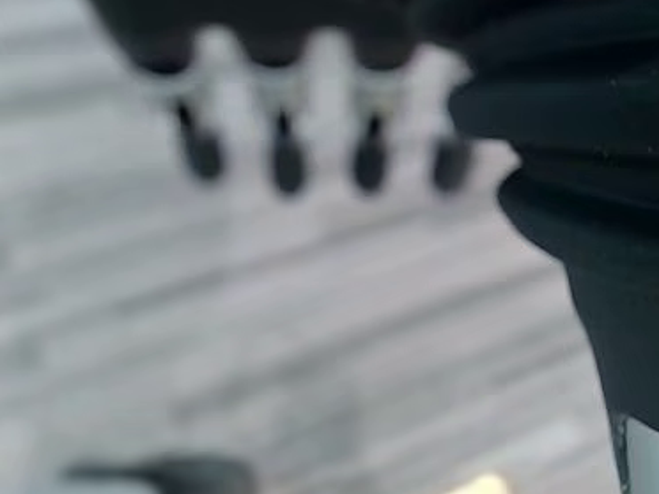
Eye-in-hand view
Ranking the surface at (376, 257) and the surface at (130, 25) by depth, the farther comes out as the surface at (376, 257).
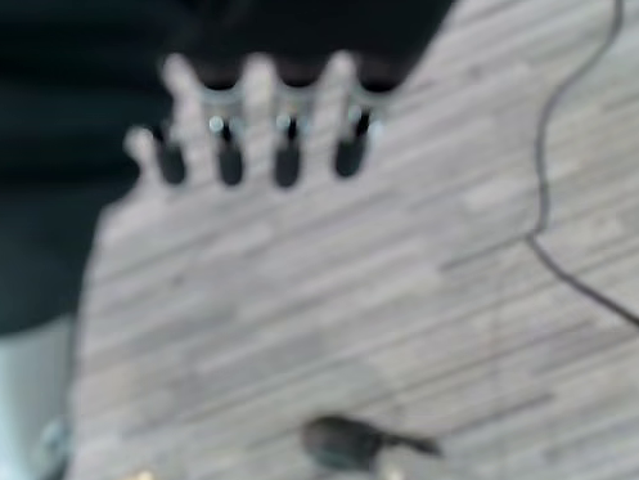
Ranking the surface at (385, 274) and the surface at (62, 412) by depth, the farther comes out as the surface at (385, 274).
